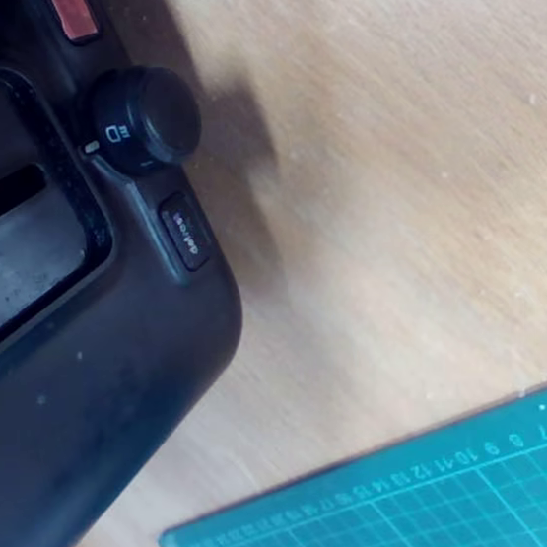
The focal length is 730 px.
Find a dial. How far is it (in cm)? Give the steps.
Location: (144, 120)
Endpoints: (129, 68), (161, 170)
Apparent size = sqrt((161 - 129)^2 + (170 - 68)^2) = 107 px
Actual size ≈ 3.7 cm
Depth = focal length * actual size / apparent size = 730 * 3.7 / 107 = 25.2 cm
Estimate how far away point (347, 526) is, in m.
0.44
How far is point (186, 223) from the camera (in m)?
0.30
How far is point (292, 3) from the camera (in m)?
0.29
